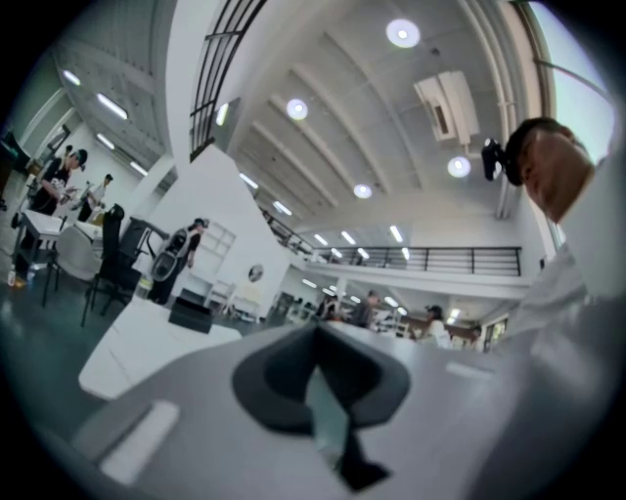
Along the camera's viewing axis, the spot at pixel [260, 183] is 7.3 m out.
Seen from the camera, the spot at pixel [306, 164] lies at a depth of 5.8 m.
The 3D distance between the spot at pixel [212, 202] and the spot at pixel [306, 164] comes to 4.3 m.
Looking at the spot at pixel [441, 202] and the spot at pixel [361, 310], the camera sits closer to the spot at pixel [361, 310].
